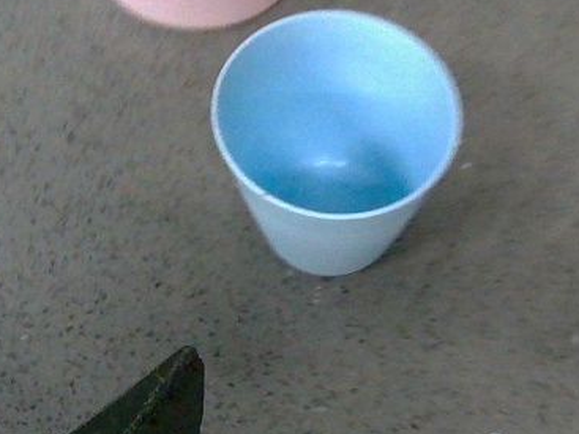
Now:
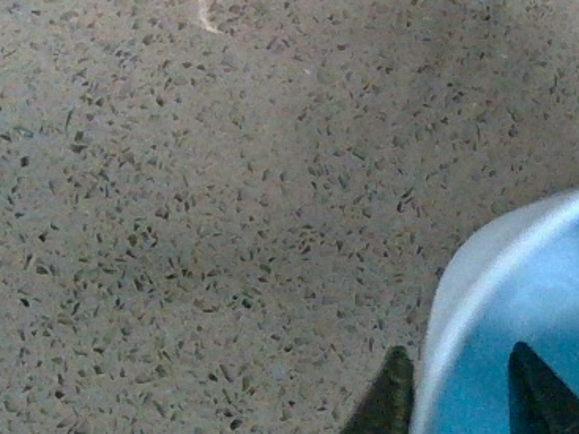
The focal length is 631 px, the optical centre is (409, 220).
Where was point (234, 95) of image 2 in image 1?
[163, 109]
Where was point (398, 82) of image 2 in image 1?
hidden
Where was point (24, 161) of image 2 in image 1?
[40, 145]
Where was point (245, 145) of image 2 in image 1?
[169, 134]
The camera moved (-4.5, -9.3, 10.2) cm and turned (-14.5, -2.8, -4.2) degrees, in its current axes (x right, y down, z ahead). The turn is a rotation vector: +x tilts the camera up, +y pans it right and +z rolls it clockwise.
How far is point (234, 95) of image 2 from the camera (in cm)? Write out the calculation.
Match in image 1: (163, 109)
Lens distortion: small
With the camera's turn undone = (163, 109) rotated by (14.5, 2.8, 4.2) degrees = (194, -82)
Shift in y = -82 - 95 = -177 px
Pixels from centre = -82 - 220 = -302 px
Depth = (focal length * move down - pixels from centre * move ahead) / shift = (631 * (-9.3) - (-302) * 10.2) / (-177) = (-5868.3 - (-3080.4)) / (-177) = -2787.9 / (-177) = 15.8 cm
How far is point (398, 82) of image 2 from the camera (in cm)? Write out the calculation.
Match in image 1: hidden, so can't triangulate
Depth by eye ~ 16.6 cm
